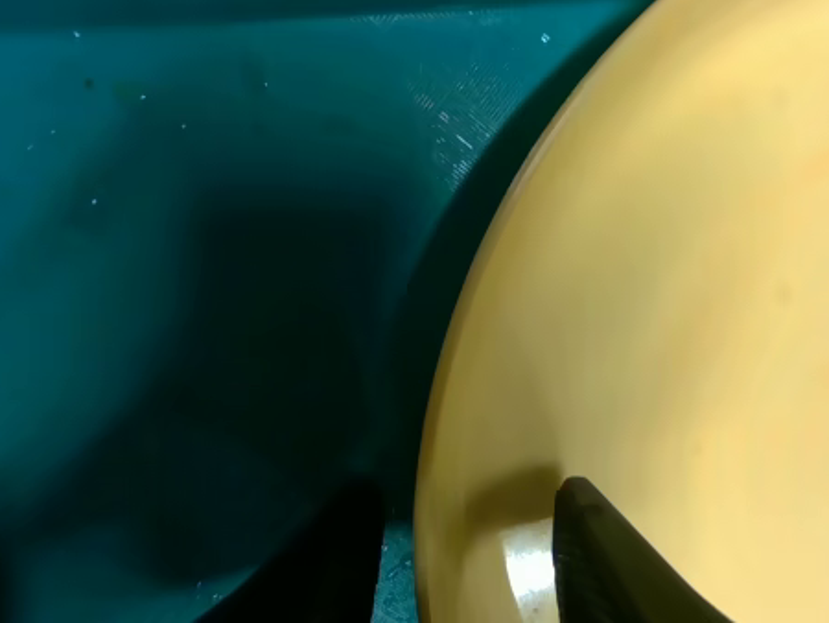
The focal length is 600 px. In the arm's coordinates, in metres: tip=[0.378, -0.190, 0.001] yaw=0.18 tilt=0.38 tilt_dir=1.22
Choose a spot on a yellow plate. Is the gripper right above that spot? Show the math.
Yellow plate: at (750, 343)
Going straight down, the gripper lands at: (461, 504)
Offset right in the picture ≈ 0.052 m
Offset up in the picture ≈ 0.024 m
Picture right, in the arm's axes = (cos(yaw), sin(yaw)) = (cos(0.18), sin(0.18)) = (0.984, 0.179)
Picture up, in the arm's axes = (-sin(yaw), cos(yaw)) = (-0.179, 0.984)
Move = offset right × picture right + offset up × picture up = 0.052 × (0.984, 0.179) + 0.024 × (-0.179, 0.984) = (0.047, 0.033) m
New position = tip + move = (0.378, -0.190) + (0.047, 0.033) = (0.425, -0.157) m
Length of the move = √(0.047² + 0.033²) = 0.057 m
Lined up (within 0.02 m)? 0.057 ≥ 0.02, so no
